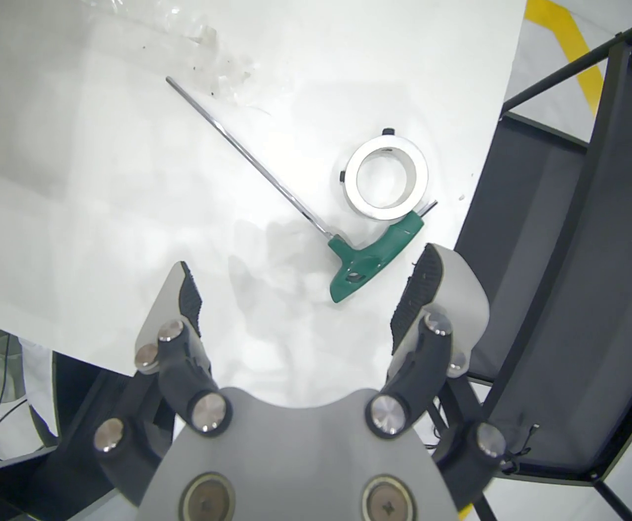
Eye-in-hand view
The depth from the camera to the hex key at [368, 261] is 15 centimetres.
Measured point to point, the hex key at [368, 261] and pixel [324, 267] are 3 centimetres apart.
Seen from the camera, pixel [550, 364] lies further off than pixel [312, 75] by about 22 centimetres.
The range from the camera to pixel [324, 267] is 17 centimetres.
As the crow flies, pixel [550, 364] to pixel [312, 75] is 57 centimetres.
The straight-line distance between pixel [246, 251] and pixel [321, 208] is 6 centimetres.
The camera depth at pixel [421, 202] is 16 centimetres.
